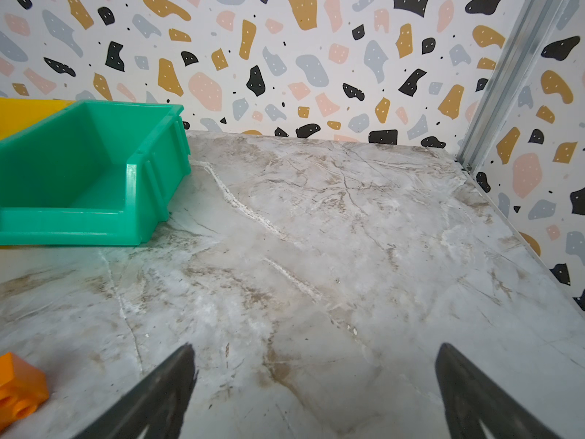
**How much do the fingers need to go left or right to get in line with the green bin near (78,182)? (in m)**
Left by 0.281 m

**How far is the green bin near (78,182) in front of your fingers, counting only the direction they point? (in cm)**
Roughly 21.0 cm

